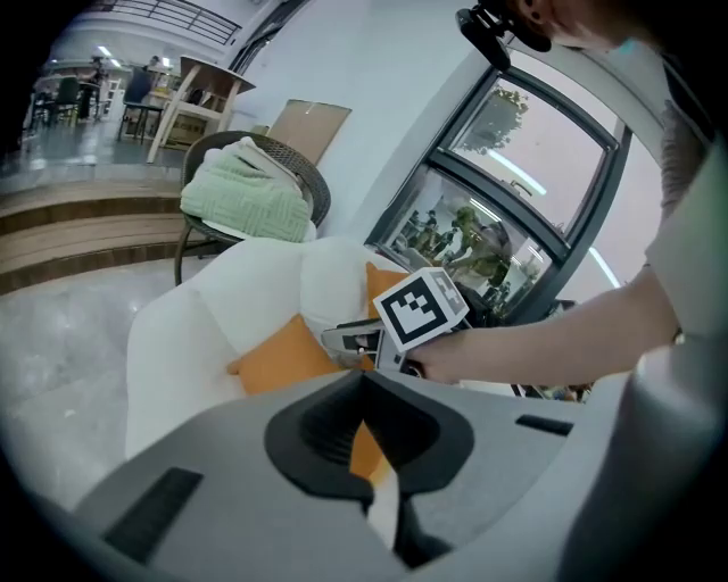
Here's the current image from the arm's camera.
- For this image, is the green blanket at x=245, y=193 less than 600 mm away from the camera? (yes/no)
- Yes
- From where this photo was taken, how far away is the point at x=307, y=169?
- Approximately 668 mm
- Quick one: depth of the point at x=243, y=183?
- Approximately 384 mm
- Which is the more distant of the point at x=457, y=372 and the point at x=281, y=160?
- The point at x=281, y=160
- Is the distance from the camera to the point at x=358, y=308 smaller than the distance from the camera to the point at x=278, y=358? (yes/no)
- No
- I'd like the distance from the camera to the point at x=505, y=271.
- Approximately 857 mm
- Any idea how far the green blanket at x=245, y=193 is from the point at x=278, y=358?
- Approximately 416 mm
